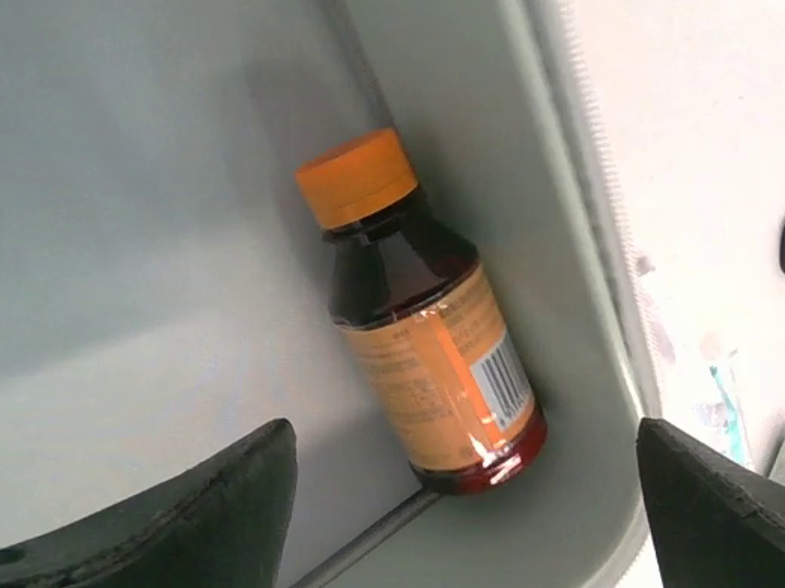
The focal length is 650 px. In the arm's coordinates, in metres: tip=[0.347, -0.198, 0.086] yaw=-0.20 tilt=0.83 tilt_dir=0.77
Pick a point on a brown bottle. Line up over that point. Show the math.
Brown bottle: at (415, 315)
Where the gripper would land: (406, 400)
Error right in the picture ≈ -0.001 m
Error up in the picture ≈ 0.024 m
Picture right, in the arm's axes = (cos(yaw), sin(yaw)) = (cos(-0.20), sin(-0.20)) = (0.980, -0.199)
Picture up, in the arm's axes = (-sin(yaw), cos(yaw)) = (0.199, 0.980)
Move = error right · picture right + error up · picture up = -0.001 · (0.980, -0.199) + 0.024 · (0.199, 0.980) = (0.004, 0.024) m
Goal = tip + move = (0.347, -0.198) + (0.004, 0.024) = (0.351, -0.174) m
Distance to move = √(0.004² + 0.024²) = 0.024 m
Already lined up (within 0.02 m)? 0.024 ≥ 0.02, so no
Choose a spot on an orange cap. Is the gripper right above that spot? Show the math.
Orange cap: at (357, 179)
Where the gripper would land: (406, 400)
Error right in the picture ≈ -0.012 m
Error up in the picture ≈ 0.058 m
Picture right, in the arm's axes = (cos(yaw), sin(yaw)) = (cos(-0.20), sin(-0.20)) = (0.980, -0.199)
Picture up, in the arm's axes = (-sin(yaw), cos(yaw)) = (0.199, 0.980)
Move = error right · picture right + error up · picture up = -0.012 · (0.980, -0.199) + 0.058 · (0.199, 0.980) = (0.000, 0.059) m
Goal = tip + move = (0.347, -0.198) + (0.000, 0.059) = (0.347, -0.139) m
Distance to move = √(0.000² + 0.059²) = 0.059 m
Lined up (within 0.02 m)? 0.059 ≥ 0.02, so no
